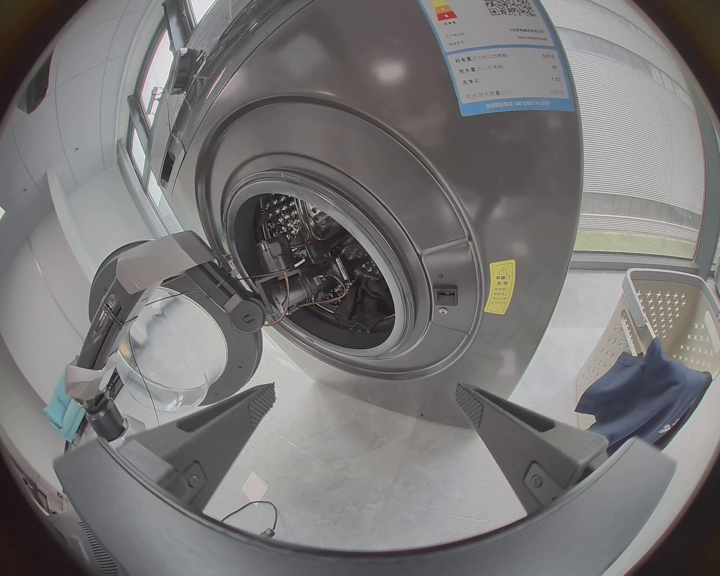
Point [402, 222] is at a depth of 14.8 centimeters.
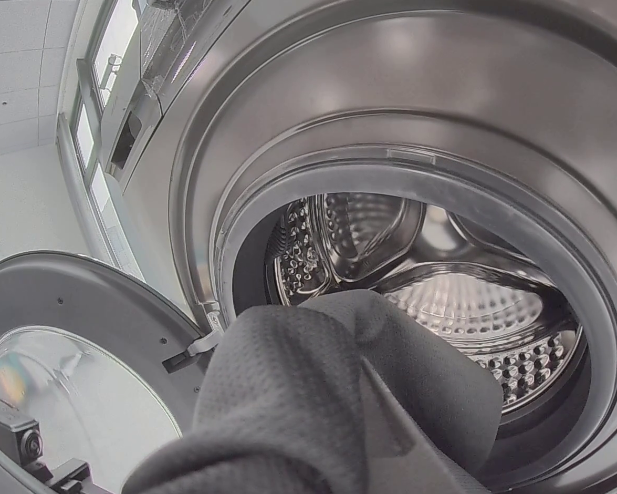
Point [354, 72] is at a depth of 10.9 centimeters.
